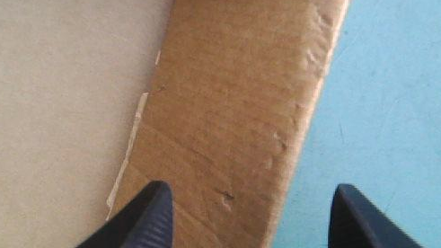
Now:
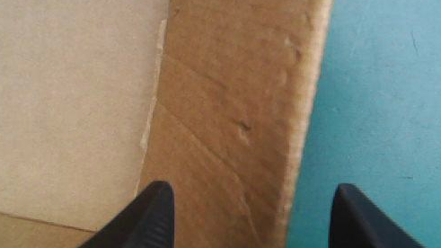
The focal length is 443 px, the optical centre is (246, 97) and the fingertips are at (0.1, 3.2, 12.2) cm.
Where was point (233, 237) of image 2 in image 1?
out of view
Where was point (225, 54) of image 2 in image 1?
[214, 135]
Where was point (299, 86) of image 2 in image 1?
[282, 170]
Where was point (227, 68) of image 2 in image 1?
[215, 147]
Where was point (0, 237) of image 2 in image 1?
out of view
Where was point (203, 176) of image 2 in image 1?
[180, 235]
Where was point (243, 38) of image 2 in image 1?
[234, 125]
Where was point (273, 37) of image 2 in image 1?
[263, 130]
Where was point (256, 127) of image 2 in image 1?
[239, 198]
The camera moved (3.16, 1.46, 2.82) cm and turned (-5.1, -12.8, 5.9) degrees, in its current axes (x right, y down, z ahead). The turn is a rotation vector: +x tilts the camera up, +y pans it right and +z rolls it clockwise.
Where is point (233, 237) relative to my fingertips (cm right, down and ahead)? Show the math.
Match in image 1: out of view, so can't triangulate
Depth ≈ 12.9 cm
Right of the camera = (x - centre x) · depth / focal length = (233 - 246) · 12.9 / 443 = -0.4 cm
Down from the camera = (y - centre y) · depth / focal length = (237 - 97) · 12.9 / 443 = 4.1 cm
Offset = (right, down, depth) - fingertips = (-0.4, 4.1, 12.9) - (0.1, 3.2, 12.2) = (-0.5, 0.9, 0.7) cm
Would the fingertips close on that exact spot? maybe
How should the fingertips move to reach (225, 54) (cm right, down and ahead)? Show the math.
Match in image 1: (214, 135)
Lens distortion: small
Without the rotation = (214, 135) rotated by (5.1, 12.8, -5.9) degrees = (315, 94)
Parallax in x = 315 - 225 = 90 px
Pixels from centre = 315 - 246 = 69 px
Depth = (focal length · move right - pixels from centre · move ahead) / parallax = (443 · 3.16 - 69 · 2.82) / 90 = (1399.88 - 194.58) / 90 = 1205.3 / 90 = 13.4 cm
Right of the camera = (x - centre x) · depth / focal length = (225 - 246) · 13.4 / 443 = -0.6 cm
Down from the camera = (y - centre y) · depth / focal length = (54 - 97) · 13.4 / 443 = -1.3 cm
Offset = (right, down, depth) - fingertips = (-0.6, -1.3, 13.4) - (0.1, 3.2, 12.2) = (-0.7, -4.5, 1.2) cm
Would the fingertips close on that exact spot? no
